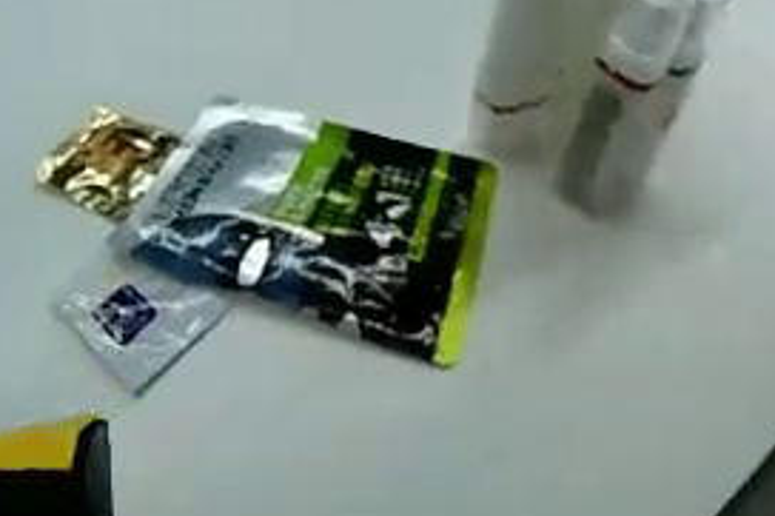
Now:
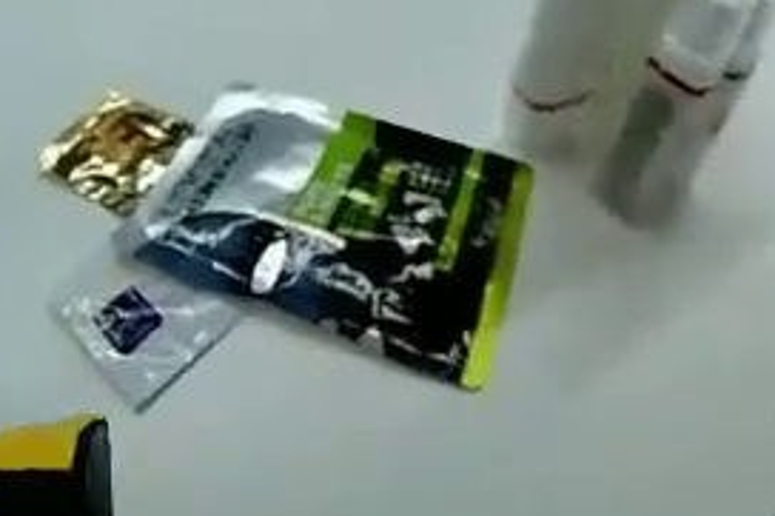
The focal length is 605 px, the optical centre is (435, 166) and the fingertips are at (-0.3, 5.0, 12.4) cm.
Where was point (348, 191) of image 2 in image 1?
[325, 193]
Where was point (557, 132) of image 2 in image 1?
[518, 133]
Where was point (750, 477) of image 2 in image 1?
[714, 447]
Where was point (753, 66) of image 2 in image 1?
[698, 63]
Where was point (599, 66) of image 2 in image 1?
[553, 70]
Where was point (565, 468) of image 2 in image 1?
[535, 440]
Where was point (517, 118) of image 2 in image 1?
[480, 122]
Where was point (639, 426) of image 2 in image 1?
[604, 400]
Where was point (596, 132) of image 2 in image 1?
[554, 131]
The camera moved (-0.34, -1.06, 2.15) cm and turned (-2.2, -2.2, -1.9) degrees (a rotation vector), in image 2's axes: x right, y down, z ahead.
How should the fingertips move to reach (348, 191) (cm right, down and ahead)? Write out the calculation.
In image 1: (325, 193)
Lens distortion: small
Corrected for the turn = (325, 193) rotated by (2.2, 2.2, 1.9) degrees = (348, 166)
Parallax in y = 166 − 191 = -25 px
Pixels from centre = 166 − 166 = 0 px
Depth = (focal length × move down − pixels from centre × move ahead) ÷ parallax = (605 × (-1.06) − 0 × 2.15) ÷ (-25) = (-641.3 − 0) ÷ (-25) = -641.3 ÷ (-25) = 25.7 cm
Right of the camera = (x − centre x) × depth ÷ focal length = (348 − 435) × 25.7 ÷ 605 = -3.7 cm
Down from the camera = (y − centre y) × depth ÷ focal length = (191 − 166) × 25.7 ÷ 605 = 1.1 cm
Offset = (right, down, depth) − fingertips = (-3.7, 1.1, 25.7) − (-0.3, 5.0, 12.4) = (-3.4, -3.9, 13.3) cm
Between the fingers? no
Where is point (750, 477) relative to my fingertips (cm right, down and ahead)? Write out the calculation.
In image 1: (714, 447)
Lens distortion: too large to triangulate
Depth ≈ 19.6 cm
Right of the camera ≈ 12.7 cm
Down from the camera ≈ 12.5 cm
Offset = (right, down, depth) − fingertips = (12.7, 12.5, 19.6) − (-0.3, 5.0, 12.4) = (13.0, 7.5, 7.2) cm
Between the fingers? no
